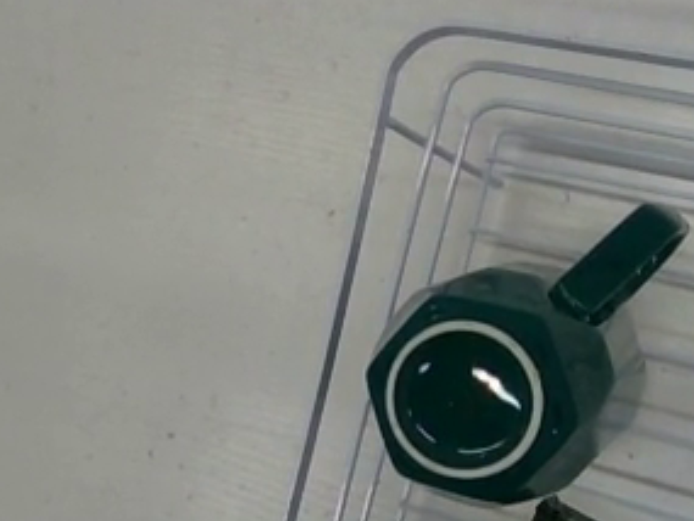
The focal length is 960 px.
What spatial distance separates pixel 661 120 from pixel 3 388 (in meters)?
0.344

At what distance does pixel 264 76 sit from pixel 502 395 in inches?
9.17

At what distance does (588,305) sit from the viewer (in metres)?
0.299

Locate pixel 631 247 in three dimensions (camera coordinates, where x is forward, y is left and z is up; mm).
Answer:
(311, -88, 3)

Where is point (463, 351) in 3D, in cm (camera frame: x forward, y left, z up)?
(28.2, -3.4, -2.7)

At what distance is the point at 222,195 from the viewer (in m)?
0.460

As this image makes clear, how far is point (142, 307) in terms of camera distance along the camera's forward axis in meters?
0.471

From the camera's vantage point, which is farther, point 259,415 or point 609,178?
point 259,415

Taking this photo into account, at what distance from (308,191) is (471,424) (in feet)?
0.631

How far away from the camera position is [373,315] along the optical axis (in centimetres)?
43.4

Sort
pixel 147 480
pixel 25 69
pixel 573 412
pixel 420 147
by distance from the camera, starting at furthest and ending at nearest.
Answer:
1. pixel 25 69
2. pixel 147 480
3. pixel 420 147
4. pixel 573 412

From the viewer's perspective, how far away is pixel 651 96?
15.85 inches

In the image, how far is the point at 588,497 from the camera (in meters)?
0.400

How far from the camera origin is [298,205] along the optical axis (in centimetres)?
44.8

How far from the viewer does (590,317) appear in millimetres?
301

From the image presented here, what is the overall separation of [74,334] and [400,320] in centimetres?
23.8

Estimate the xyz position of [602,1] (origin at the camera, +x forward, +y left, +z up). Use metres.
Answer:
(0.411, -0.102, 0.103)

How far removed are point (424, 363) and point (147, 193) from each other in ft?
0.762

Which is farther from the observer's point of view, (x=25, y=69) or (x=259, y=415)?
(x=25, y=69)

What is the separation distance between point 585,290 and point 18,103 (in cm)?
32.8

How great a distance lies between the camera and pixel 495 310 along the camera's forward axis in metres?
0.283

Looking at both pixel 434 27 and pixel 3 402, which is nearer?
pixel 434 27

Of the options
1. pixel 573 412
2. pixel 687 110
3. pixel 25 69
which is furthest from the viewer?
pixel 25 69
